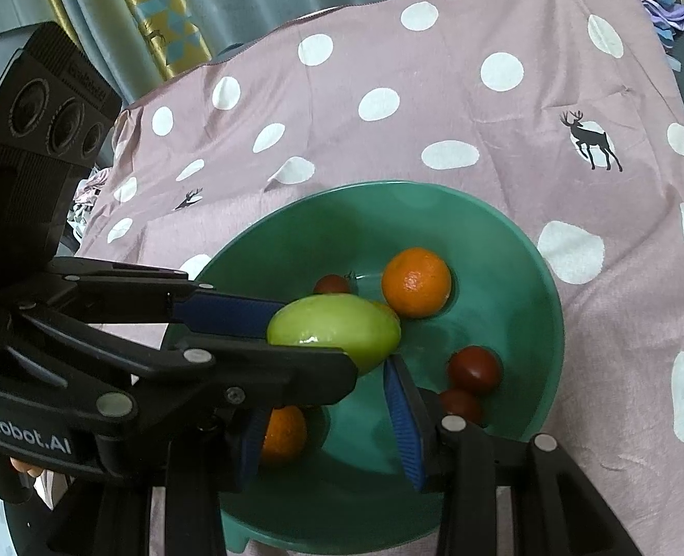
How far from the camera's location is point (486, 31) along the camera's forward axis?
33.4 cm

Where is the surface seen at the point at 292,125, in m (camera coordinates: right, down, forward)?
(-0.084, -0.263, 0.496)

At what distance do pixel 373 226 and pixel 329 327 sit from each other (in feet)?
0.415

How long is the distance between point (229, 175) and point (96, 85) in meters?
0.425

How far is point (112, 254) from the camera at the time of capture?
1.483ft

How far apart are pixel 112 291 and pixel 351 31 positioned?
572 mm

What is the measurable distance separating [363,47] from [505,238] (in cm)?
48.2

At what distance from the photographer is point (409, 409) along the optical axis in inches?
3.22

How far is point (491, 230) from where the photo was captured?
0.154 meters

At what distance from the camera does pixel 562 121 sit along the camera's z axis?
0.294 m

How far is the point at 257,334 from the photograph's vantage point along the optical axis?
5.20 inches

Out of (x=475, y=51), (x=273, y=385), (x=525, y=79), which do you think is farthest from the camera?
(x=475, y=51)

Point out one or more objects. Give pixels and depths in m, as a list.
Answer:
- bowl (528, 256): 0.127 m

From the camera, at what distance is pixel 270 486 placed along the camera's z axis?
0.137 metres

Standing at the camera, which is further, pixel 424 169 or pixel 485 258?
pixel 424 169

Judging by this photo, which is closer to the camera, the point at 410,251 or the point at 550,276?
the point at 550,276

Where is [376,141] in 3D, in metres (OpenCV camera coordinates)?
(0.047, -0.183, 0.394)

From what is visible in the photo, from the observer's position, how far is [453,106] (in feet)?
1.250
